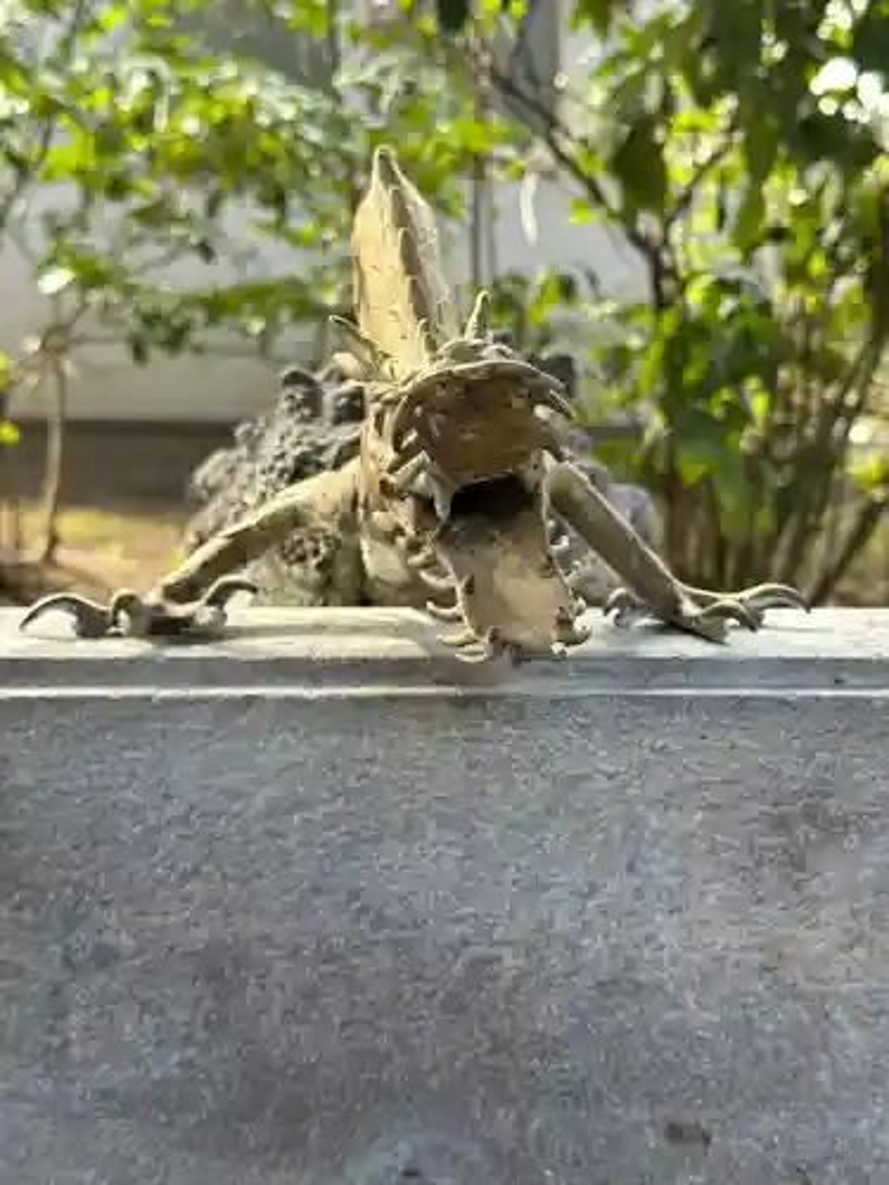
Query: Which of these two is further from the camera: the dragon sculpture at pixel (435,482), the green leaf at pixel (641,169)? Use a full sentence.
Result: Of the dragon sculpture at pixel (435,482) and the green leaf at pixel (641,169), the more remote from the camera is the green leaf.
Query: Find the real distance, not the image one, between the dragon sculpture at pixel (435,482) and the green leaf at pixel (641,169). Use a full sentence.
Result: The dragon sculpture at pixel (435,482) and the green leaf at pixel (641,169) sit about 2.3 feet from each other.
